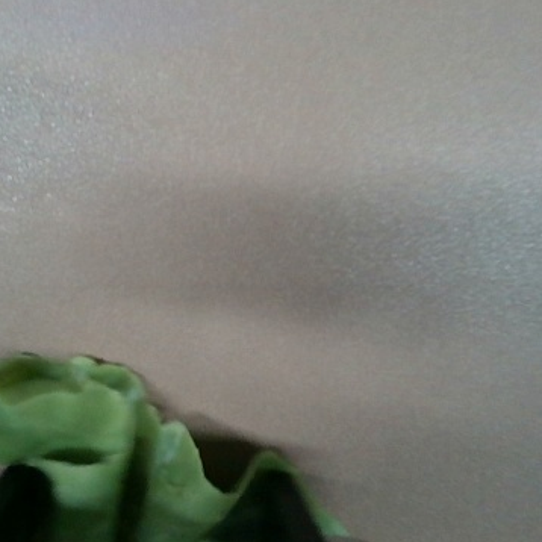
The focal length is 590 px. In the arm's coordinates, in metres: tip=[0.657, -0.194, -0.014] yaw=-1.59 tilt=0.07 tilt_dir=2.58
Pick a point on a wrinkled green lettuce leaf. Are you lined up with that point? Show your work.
Wrinkled green lettuce leaf: at (99, 504)
Spot straight below the gripper: (149, 513)
Error right in the picture ~ -0.007 m
Error up in the picture ~ 0.020 m
Picture right, in the arm's axes = (cos(yaw), sin(yaw)) = (cos(-1.59), sin(-1.59)) = (-0.019, -1.000)
Picture up, in the arm's axes = (-sin(yaw), cos(yaw)) = (1.000, -0.019)
Move = error right * picture right + error up * picture up = -0.007 * (-0.019, -1.000) + 0.020 * (1.000, -0.019) = (0.020, 0.007) m
Goal = tip + move = (0.657, -0.194) + (0.020, 0.007) = (0.677, -0.187) m
Length of the move = sqrt(0.020**2 + 0.007**2) = 0.021 m
Lined up (within 0.02 m)? 0.021 >= 0.02, so no
